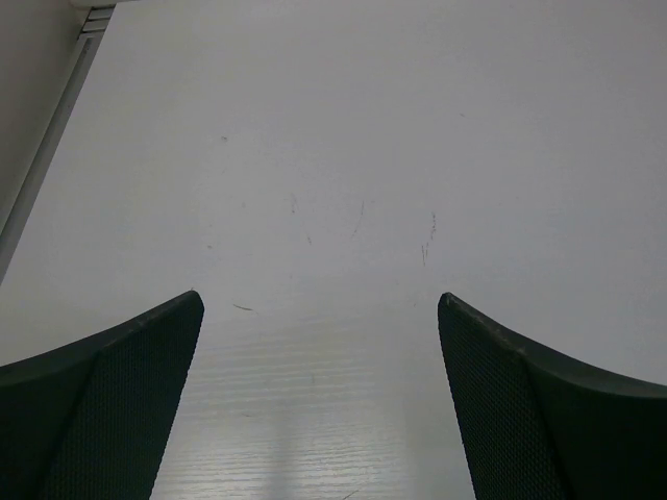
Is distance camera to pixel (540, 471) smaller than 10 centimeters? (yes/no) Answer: Yes.
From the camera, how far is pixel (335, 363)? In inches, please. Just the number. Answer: 9.2
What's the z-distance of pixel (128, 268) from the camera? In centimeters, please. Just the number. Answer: 27.8
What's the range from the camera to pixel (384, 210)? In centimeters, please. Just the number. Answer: 29.6
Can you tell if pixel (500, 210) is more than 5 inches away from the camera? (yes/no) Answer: Yes.
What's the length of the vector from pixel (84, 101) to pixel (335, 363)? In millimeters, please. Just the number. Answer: 350
